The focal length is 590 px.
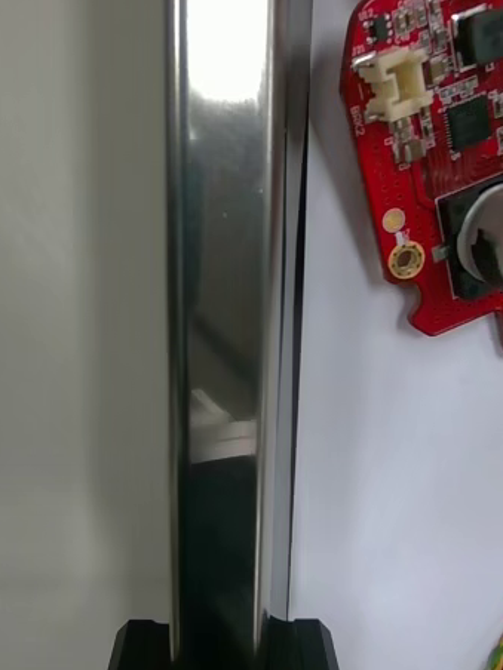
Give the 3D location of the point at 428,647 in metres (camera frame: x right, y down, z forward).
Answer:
(0.045, 0.080, 0.148)

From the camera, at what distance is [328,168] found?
0.386 ft

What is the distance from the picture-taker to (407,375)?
13.0 centimetres

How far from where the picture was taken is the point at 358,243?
0.122 metres

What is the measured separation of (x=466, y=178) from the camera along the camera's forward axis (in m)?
0.115

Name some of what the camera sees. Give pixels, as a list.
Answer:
- metal tray [226,249]

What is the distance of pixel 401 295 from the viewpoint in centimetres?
12.5

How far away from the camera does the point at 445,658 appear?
149mm

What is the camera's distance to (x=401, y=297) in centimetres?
12.5

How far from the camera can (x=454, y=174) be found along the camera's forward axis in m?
0.115
